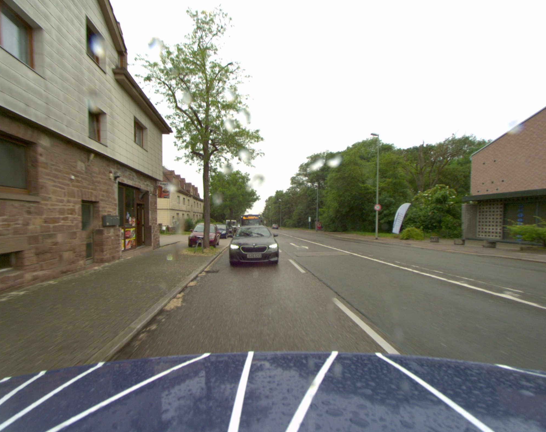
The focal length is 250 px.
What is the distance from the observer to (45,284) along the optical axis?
17.4 feet

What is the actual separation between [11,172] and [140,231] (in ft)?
24.1

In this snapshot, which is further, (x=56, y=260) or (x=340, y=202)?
(x=340, y=202)

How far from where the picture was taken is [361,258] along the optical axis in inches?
444

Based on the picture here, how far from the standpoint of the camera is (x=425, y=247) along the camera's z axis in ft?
60.2

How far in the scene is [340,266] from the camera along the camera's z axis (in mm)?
9420

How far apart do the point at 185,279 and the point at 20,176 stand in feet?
14.7

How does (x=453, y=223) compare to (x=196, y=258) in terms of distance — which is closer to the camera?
(x=196, y=258)

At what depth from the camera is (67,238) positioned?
606 centimetres

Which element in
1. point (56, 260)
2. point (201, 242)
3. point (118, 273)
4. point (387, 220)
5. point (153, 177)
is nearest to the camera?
point (56, 260)

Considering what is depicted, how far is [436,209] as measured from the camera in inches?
1050

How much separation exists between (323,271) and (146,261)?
690 cm

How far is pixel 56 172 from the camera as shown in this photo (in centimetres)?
593

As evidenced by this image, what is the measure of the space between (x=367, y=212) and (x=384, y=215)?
473 cm

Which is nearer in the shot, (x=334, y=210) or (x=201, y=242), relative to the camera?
(x=201, y=242)

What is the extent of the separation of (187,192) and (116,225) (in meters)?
35.0

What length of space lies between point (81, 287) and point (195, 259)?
5.07 meters

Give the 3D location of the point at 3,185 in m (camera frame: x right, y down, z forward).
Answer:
(-5.60, -0.64, 4.69)

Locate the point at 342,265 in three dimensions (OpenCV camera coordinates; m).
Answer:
(2.53, 1.86, 9.51)

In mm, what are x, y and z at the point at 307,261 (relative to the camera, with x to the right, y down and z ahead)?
(1381, 1943, 10711)

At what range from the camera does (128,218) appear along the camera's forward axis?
10.2 metres

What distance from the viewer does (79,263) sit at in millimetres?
6519

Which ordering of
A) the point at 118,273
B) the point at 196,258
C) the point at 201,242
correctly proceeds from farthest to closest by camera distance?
1. the point at 201,242
2. the point at 196,258
3. the point at 118,273
